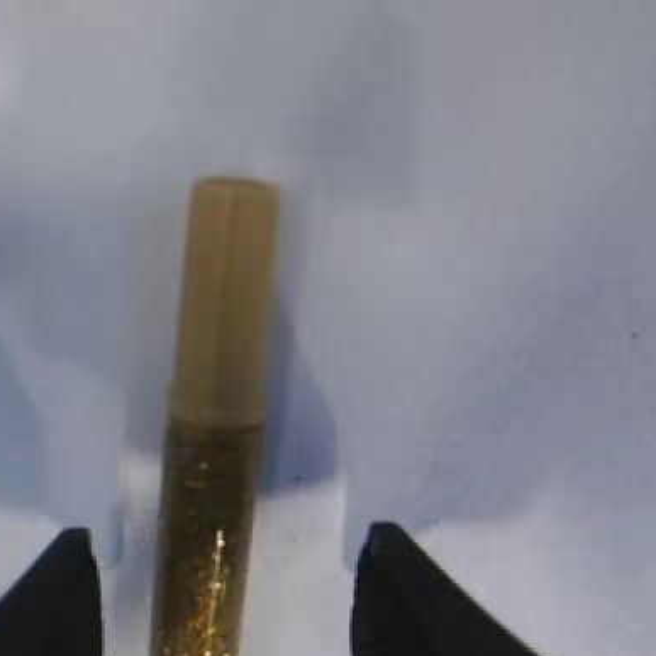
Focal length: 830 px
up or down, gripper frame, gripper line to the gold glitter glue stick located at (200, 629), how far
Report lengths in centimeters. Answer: 1.3 cm down.
